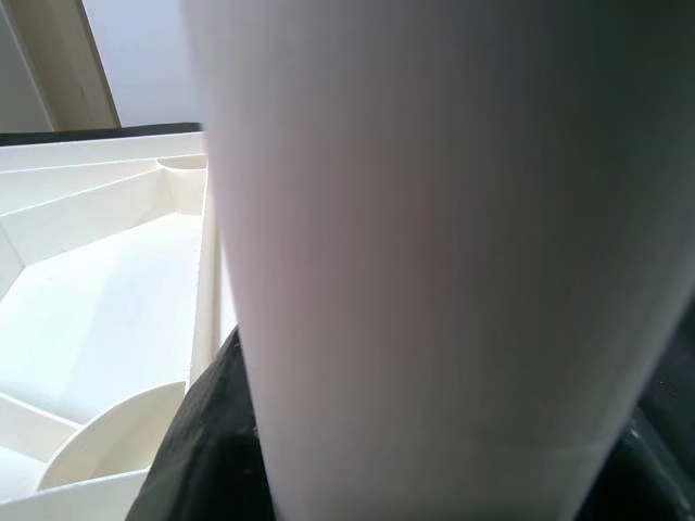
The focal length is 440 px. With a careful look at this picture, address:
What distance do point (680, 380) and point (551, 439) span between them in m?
0.027

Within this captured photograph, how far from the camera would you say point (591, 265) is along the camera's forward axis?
46mm

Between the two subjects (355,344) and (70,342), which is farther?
(70,342)

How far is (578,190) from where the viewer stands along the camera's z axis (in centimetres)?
4.2

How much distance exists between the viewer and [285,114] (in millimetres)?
46

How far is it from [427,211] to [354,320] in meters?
0.016

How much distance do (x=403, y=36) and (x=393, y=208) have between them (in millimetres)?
16

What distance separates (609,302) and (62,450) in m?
0.156

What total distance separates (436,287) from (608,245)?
1.9 cm

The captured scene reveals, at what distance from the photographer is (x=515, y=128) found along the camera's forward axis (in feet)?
0.131

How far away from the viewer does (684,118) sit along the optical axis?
0.134ft

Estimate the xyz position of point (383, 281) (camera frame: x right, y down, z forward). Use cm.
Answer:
(0.4, 0.3, 4.8)

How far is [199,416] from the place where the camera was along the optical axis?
61 millimetres

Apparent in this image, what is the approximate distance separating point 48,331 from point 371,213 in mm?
226

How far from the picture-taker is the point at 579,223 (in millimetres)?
44

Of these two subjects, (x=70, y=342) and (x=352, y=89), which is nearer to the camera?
(x=352, y=89)

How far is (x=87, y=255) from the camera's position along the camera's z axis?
0.280 meters

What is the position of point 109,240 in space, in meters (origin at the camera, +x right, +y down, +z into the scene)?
(-0.162, -0.009, 0.296)

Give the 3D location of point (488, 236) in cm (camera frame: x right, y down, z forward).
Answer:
(1.4, -0.2, 4.4)

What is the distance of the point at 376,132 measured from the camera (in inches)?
1.69

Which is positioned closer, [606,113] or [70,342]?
[606,113]
